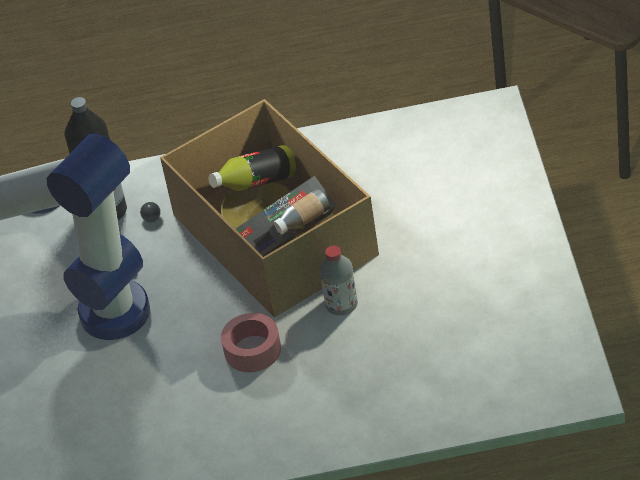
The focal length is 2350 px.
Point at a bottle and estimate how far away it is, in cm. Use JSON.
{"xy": [255, 169], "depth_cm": 481.5}
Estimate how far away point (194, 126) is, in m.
6.24
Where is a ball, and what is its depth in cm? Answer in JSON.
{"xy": [150, 212], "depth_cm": 489.6}
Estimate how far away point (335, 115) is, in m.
6.21
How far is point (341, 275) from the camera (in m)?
4.61
